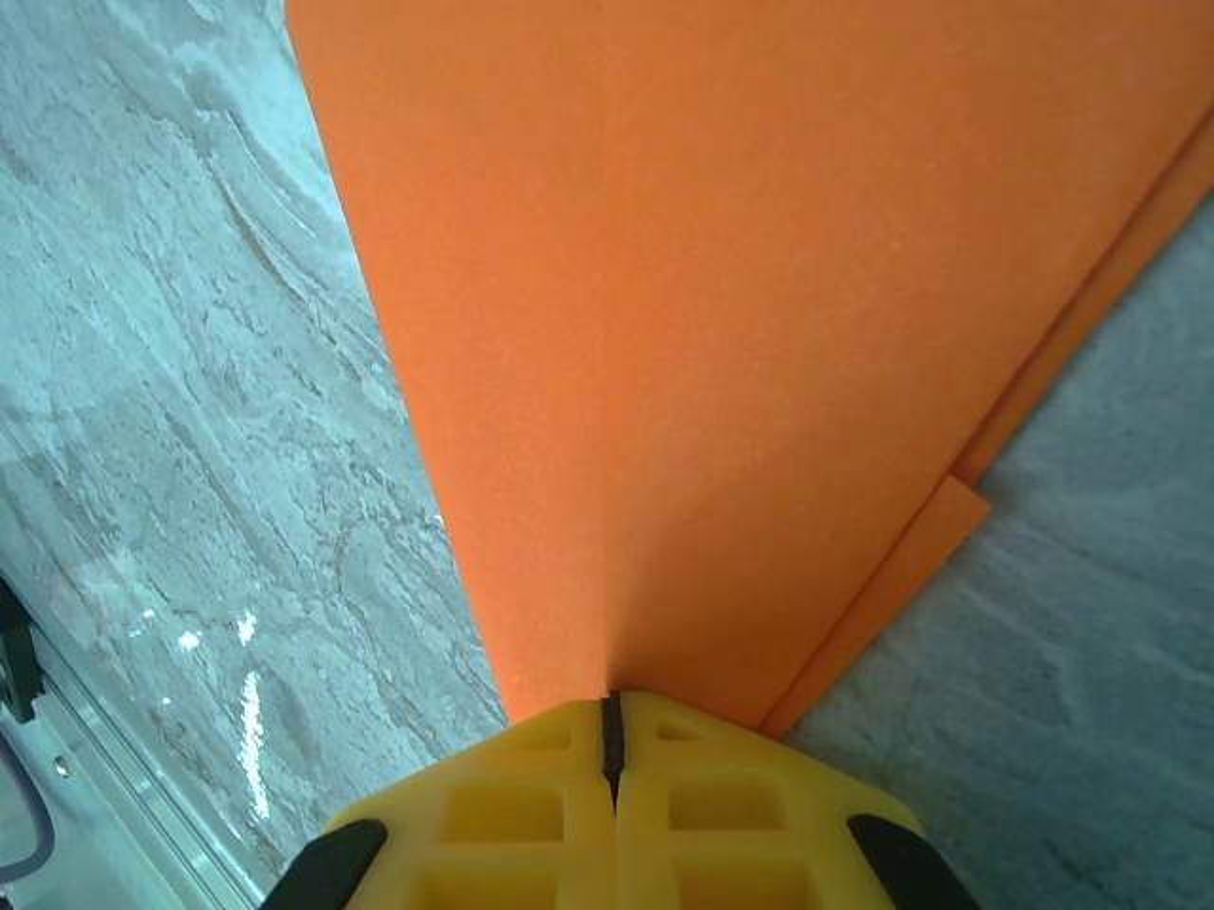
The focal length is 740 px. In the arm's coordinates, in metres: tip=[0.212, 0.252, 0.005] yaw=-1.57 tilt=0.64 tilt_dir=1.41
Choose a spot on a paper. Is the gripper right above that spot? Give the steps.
Paper: pixel (759, 285)
Where the gripper would land: (618, 736)
Offset right in the picture ≈ 0.017 m
Offset up in the picture ≈ 0.057 m
Picture right, in the arm's axes = (cos(yaw), sin(yaw)) = (cos(-1.57), sin(-1.57)) = (0.001, -1.000)
Picture up, in the arm's axes = (-sin(yaw), cos(yaw)) = (1.000, 0.001)
Move = offset right × picture right + offset up × picture up = 0.017 × (0.001, -1.000) + 0.057 × (1.000, 0.001) = (0.057, -0.017) m
Target = tip + move = (0.212, 0.252) + (0.057, -0.017) = (0.269, 0.235) m
Distance to move = √(0.057² + (-0.017)²) = 0.059 m
Lined up (within 0.02 m)? 0.059 ≥ 0.02, so no
